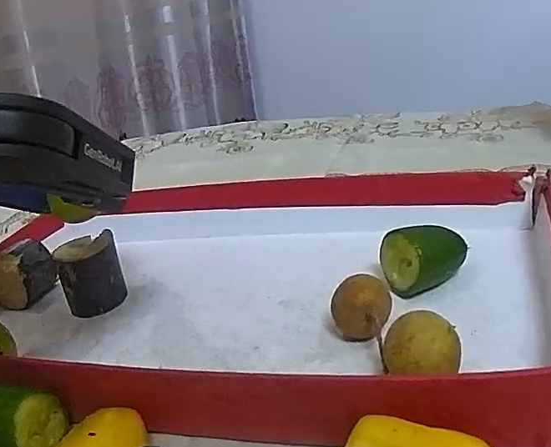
<question>am i right that the spot at pixel (240, 17) is further from camera than the spot at pixel (344, 284)
[A] No [B] Yes</question>
<answer>[B]</answer>
<question>Depth-wise, which is further back, the spot at pixel (141, 260) or the spot at pixel (436, 275)?
[A] the spot at pixel (141, 260) [B] the spot at pixel (436, 275)</question>
<answer>[A]</answer>
<question>Am I right that the spot at pixel (156, 363) is closer to the camera than the spot at pixel (117, 444), or not?
[A] Yes [B] No</question>
<answer>[B]</answer>
<question>What is the Euclidean distance between the spot at pixel (344, 284) and the spot at pixel (295, 293)?
[A] 5.1 cm [B] 9.3 cm [C] 2.8 cm [D] 1.5 cm</question>
<answer>[A]</answer>
